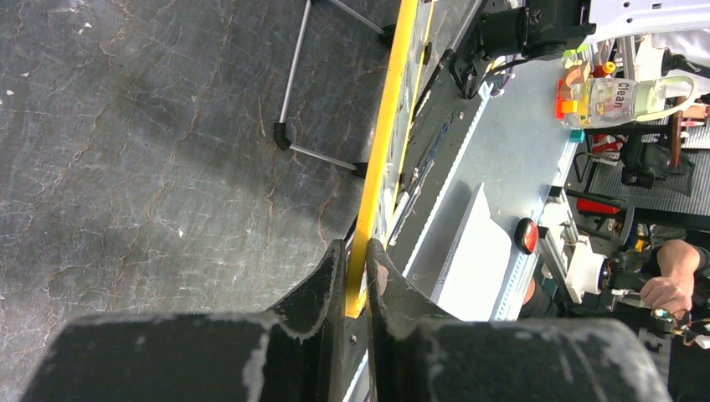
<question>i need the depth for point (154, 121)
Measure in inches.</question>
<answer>10.3 inches</answer>
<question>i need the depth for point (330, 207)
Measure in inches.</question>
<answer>15.4 inches</answer>
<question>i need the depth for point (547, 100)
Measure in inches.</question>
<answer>30.7 inches</answer>
